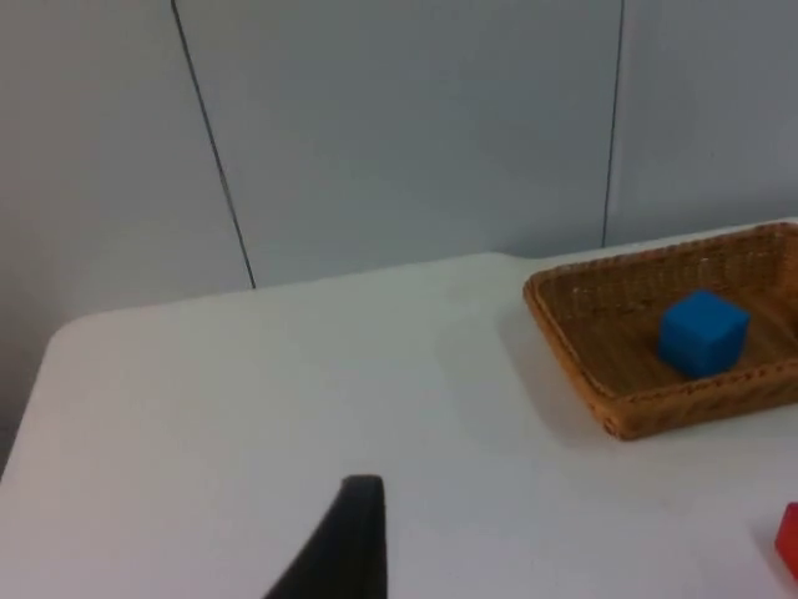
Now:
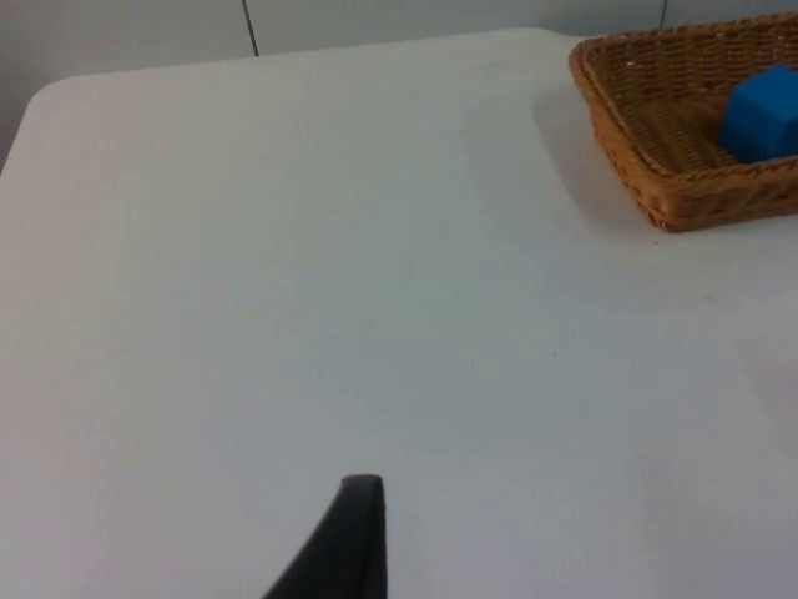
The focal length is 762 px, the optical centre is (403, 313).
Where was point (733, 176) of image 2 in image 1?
[669, 396]
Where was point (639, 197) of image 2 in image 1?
[593, 411]
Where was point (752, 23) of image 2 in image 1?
[677, 250]
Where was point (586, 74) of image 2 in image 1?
[539, 305]
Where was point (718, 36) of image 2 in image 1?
[649, 263]
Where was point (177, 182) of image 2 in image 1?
[186, 412]
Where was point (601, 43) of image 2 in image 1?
[550, 275]
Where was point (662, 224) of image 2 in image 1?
[616, 433]
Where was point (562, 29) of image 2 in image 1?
[520, 252]
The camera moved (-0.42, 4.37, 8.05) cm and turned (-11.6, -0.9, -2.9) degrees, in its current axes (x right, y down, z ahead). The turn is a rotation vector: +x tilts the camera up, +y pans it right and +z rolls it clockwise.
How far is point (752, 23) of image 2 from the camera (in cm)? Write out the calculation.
In image 1: (677, 250)
Lens distortion: small
Corrected for the turn = (677, 250) rotated by (11.6, 0.9, 2.9) degrees = (708, 104)
Parallax in y = 104 - 23 = 81 px
Pixels from centre = 104 - 313 = -209 px
Depth = (focal length * move down - pixels from centre * move ahead) / parallax = (762 * 4.37 - (-209) * 8.05) / 81 = (3329.94 - (-1682.45)) / 81 = 5012.39 / 81 = 61.9 cm
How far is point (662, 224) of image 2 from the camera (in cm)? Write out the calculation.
In image 1: (616, 433)
Lens distortion: small
Corrected for the turn = (616, 433) rotated by (11.6, 0.9, 2.9) degrees = (624, 289)
Parallax in y = 289 - 224 = 65 px
Pixels from centre = 289 - 313 = -24 px
Depth = (focal length * move down - pixels from centre * move ahead) / parallax = (762 * 4.37 - (-24) * 8.05) / 65 = (3329.94 - (-193.2)) / 65 = 3523.14 / 65 = 54.2 cm
